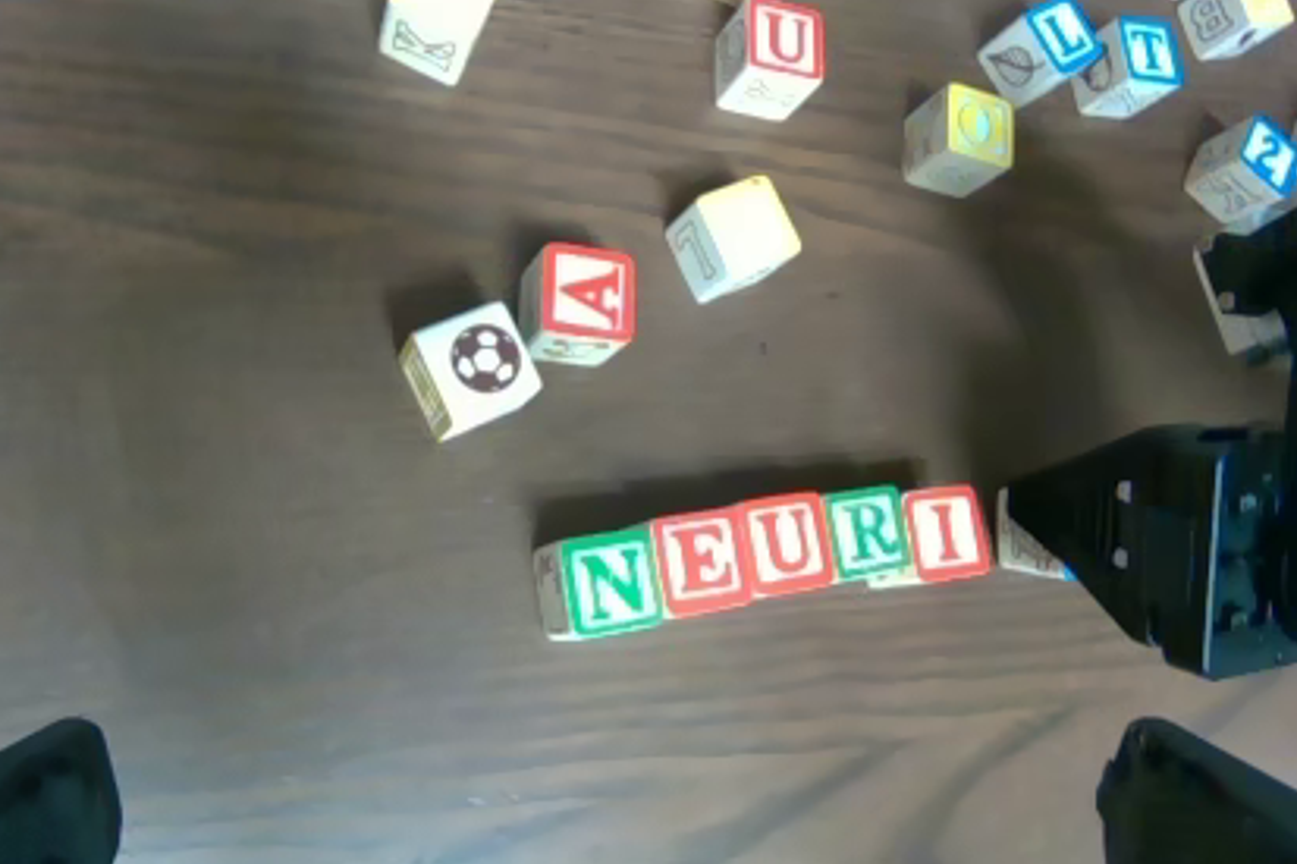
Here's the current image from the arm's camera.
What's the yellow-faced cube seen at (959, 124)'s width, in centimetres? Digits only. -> 4.0
